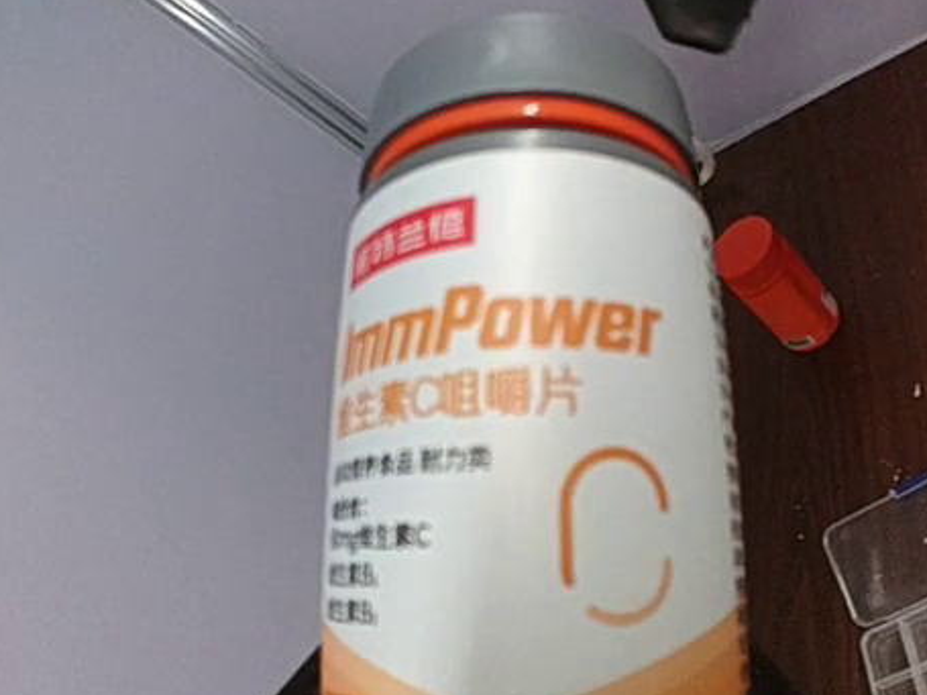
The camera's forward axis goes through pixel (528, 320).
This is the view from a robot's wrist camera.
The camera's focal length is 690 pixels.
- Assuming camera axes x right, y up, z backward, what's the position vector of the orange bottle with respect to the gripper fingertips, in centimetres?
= (15.1, 9.4, -34.5)
